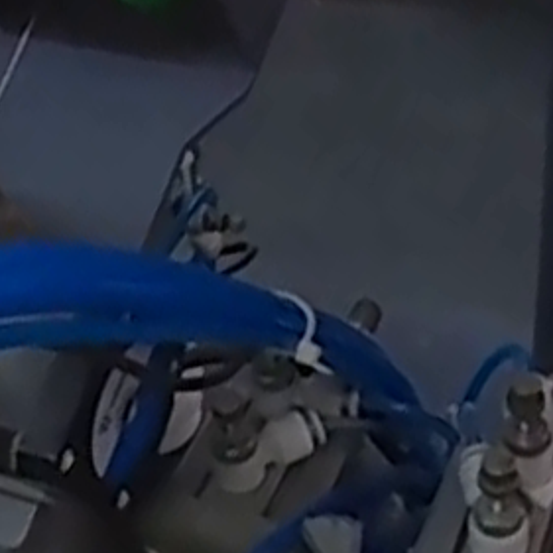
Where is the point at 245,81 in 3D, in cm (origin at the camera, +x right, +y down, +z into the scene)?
(-0.8, -5.0, 32.1)

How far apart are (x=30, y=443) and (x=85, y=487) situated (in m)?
0.02

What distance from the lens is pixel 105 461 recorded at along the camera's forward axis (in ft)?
0.86

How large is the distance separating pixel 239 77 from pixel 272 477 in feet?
0.35

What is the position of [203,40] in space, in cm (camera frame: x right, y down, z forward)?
(-1.8, -5.8, 31.0)

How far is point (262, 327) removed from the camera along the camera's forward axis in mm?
279

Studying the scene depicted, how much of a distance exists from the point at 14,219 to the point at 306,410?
0.10 metres

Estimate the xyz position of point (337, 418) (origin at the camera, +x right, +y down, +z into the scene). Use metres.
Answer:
(0.017, 0.039, 0.352)

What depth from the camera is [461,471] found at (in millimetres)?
333

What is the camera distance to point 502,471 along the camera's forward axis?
0.977 ft

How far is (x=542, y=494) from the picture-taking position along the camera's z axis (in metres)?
0.33

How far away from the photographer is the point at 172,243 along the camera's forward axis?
468mm

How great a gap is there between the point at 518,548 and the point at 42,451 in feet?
0.42

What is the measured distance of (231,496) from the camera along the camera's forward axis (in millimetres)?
339

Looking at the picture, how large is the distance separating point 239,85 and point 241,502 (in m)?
0.11

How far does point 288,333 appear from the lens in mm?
287

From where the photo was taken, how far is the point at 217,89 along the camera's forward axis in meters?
0.32
